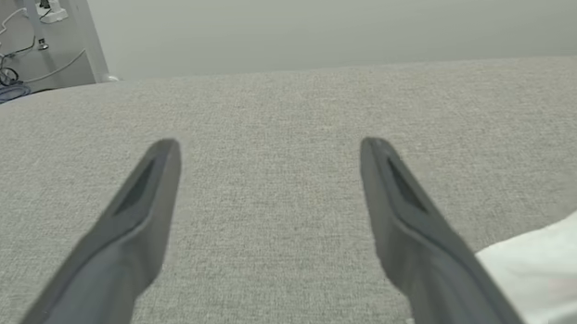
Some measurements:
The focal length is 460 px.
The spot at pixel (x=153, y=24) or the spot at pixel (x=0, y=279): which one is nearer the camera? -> the spot at pixel (x=0, y=279)
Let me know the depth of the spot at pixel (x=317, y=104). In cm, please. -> 36.9 centimetres
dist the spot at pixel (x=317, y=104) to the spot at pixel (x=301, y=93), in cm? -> 2.5 centimetres
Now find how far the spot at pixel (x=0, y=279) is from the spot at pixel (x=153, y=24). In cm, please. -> 50.3 centimetres
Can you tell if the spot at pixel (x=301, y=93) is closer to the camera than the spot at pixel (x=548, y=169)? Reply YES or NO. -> NO
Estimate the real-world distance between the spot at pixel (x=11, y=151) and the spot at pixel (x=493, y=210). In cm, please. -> 35.7 centimetres
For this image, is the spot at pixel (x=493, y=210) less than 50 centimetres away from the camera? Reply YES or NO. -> YES
